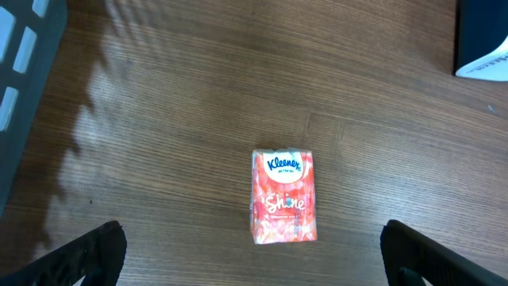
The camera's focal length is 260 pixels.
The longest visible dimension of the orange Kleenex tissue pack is 0.074 m.
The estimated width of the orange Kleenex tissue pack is 0.051 m.
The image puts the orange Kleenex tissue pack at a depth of 0.206 m.
